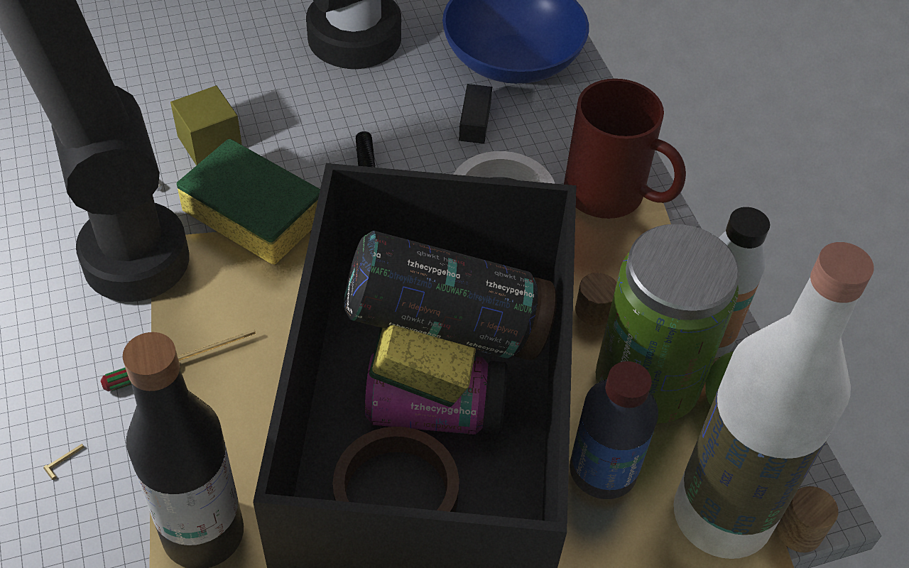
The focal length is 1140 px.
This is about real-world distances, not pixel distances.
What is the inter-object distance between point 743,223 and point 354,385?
330 mm

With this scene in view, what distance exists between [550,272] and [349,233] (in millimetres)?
176

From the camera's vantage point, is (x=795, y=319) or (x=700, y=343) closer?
(x=795, y=319)

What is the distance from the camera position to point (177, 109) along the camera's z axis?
1049mm

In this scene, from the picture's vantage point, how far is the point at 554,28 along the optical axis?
119.1 centimetres

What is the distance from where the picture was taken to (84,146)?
2.759 ft

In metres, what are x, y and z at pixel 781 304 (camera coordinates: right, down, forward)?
(0.579, 0.037, 2.023)

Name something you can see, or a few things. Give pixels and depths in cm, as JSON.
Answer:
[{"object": "bottle", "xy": [614, 432], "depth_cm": 80.0}]

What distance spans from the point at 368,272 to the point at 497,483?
19.6 cm

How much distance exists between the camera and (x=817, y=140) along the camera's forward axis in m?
2.282

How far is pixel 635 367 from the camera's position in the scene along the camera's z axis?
0.794 meters

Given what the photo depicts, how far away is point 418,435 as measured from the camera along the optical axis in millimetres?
867

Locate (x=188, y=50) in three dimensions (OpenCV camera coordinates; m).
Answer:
(-0.272, -0.239, 1.168)

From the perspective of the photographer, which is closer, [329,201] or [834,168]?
[329,201]

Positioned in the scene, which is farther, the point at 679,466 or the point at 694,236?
the point at 679,466

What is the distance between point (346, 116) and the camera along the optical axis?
1.119m

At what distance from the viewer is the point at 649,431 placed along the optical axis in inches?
31.75

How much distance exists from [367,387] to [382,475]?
0.070 metres
